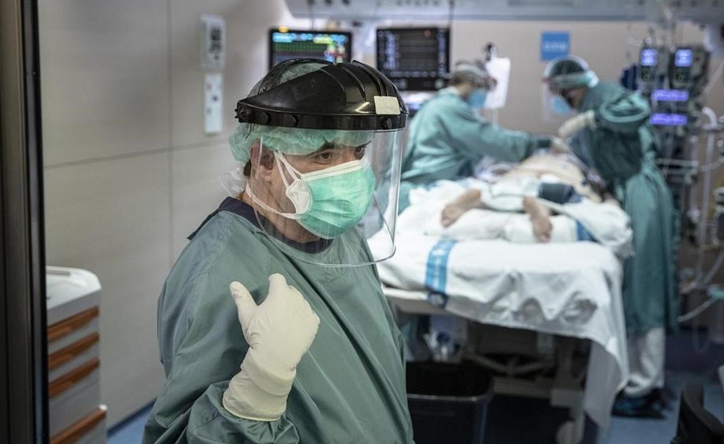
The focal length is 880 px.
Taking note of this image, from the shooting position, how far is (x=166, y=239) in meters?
4.16

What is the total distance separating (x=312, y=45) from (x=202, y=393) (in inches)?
144

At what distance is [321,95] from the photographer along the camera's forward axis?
1559 millimetres

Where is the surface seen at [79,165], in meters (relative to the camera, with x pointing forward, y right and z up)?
(3.46, -1.11, 0.22)

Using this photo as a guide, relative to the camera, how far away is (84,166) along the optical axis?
11.4ft

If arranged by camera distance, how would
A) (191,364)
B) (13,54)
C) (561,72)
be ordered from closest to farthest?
1. (191,364)
2. (13,54)
3. (561,72)

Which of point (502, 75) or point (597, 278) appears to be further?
point (502, 75)

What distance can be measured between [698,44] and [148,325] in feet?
10.7

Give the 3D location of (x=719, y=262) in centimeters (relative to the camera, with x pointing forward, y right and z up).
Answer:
(555, 228, -26)

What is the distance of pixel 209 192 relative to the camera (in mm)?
4568

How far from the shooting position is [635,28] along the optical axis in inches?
237

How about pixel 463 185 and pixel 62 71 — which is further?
pixel 463 185

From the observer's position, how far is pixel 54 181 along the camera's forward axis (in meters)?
3.33

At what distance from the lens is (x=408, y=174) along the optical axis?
4649 millimetres

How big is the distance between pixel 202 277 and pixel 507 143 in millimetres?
3273

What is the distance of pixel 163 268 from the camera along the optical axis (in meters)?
4.18

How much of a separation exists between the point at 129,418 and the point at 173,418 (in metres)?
2.59

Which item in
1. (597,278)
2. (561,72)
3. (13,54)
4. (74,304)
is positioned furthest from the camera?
(561,72)

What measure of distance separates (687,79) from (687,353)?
1774mm

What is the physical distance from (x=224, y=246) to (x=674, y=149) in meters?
3.86

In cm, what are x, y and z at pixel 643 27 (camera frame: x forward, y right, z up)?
(599, 193, 134)

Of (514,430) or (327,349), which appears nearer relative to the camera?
(327,349)

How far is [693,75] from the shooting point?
4.67 meters
